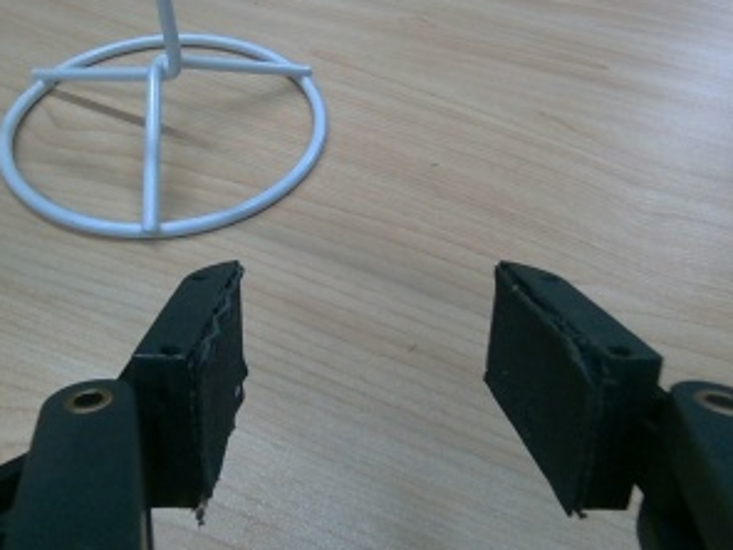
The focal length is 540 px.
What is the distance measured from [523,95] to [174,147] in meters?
0.17

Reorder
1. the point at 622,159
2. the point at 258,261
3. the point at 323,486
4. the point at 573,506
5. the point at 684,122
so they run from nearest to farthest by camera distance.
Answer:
the point at 573,506
the point at 323,486
the point at 258,261
the point at 622,159
the point at 684,122

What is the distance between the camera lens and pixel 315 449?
0.479 feet

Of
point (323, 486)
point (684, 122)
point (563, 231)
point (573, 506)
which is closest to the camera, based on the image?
point (573, 506)

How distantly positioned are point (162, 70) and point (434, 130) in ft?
0.38

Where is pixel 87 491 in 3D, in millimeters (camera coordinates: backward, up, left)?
(-51, -21, 27)

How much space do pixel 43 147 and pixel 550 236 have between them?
0.20 meters

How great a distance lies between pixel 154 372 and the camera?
0.07m

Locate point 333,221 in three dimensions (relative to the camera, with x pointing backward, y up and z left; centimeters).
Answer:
(-19.9, 2.0, 1.3)

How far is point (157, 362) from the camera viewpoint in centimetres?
6.8

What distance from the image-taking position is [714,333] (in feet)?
0.61

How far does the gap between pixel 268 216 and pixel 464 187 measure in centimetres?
7.9

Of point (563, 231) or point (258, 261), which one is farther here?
point (563, 231)

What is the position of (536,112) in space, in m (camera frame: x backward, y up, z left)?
(-0.256, 0.075, -0.078)

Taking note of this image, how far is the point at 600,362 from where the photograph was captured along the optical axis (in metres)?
0.07

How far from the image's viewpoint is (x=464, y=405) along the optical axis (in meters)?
0.16

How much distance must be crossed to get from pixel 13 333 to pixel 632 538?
182 millimetres

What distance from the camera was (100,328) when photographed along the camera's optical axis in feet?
0.53

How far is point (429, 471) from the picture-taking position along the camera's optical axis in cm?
14.6

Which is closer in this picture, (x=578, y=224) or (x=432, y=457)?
(x=432, y=457)

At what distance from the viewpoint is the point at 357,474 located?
14.3cm

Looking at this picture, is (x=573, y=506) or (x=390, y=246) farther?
(x=390, y=246)

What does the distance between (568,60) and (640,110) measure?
0.05 metres
